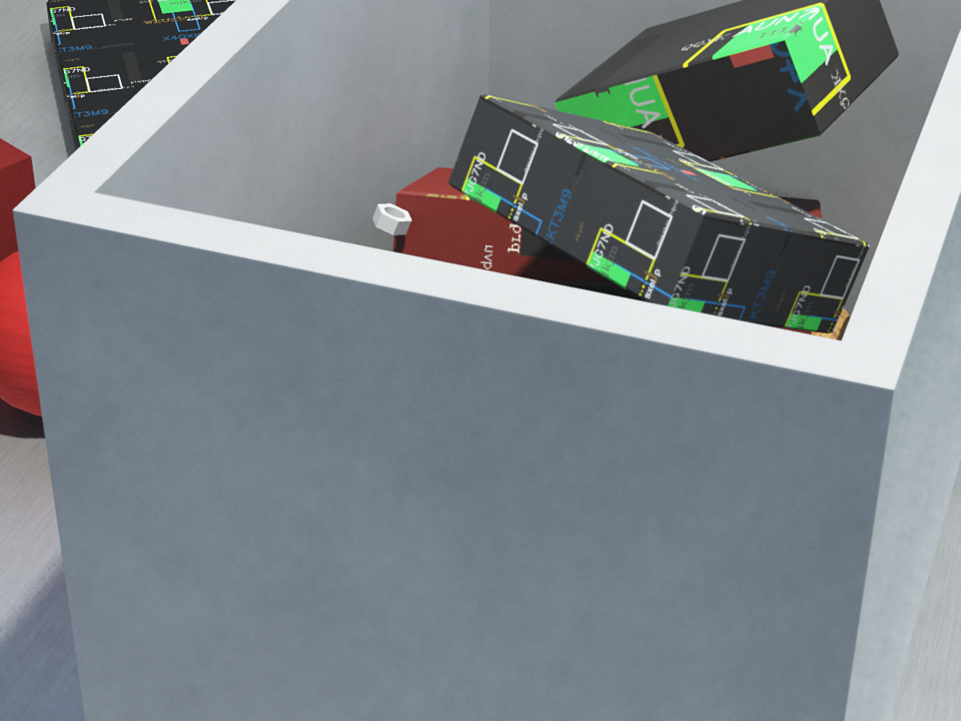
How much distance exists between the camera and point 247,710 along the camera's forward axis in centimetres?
53.3

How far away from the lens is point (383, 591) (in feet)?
1.614

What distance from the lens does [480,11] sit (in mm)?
718

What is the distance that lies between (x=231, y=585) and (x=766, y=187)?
0.297m

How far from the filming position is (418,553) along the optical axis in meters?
0.481

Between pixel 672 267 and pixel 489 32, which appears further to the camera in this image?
pixel 489 32

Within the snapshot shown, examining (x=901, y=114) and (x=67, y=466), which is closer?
(x=67, y=466)

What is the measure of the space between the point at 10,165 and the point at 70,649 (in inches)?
7.99

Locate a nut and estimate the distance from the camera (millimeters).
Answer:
[392, 219], 606 millimeters

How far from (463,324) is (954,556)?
1.067 feet

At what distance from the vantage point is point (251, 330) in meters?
0.461

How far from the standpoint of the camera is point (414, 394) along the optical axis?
0.455 metres

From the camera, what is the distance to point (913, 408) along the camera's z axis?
473 millimetres

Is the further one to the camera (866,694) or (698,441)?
(866,694)

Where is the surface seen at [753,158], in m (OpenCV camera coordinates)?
(0.096, -0.071, 0.723)

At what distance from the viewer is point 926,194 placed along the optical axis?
475mm

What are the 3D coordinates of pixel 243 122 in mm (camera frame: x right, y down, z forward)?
(-63, -63, 545)

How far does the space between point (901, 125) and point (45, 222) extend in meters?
0.338
